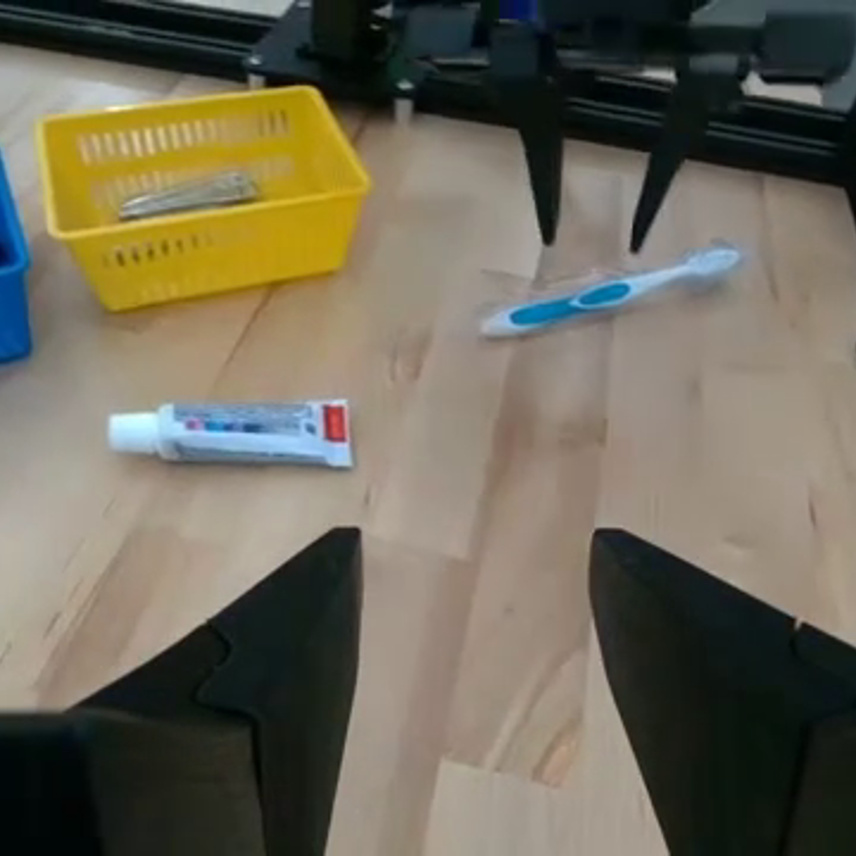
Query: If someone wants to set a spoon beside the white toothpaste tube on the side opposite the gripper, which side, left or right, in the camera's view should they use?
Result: Left
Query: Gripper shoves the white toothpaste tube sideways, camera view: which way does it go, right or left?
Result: Left
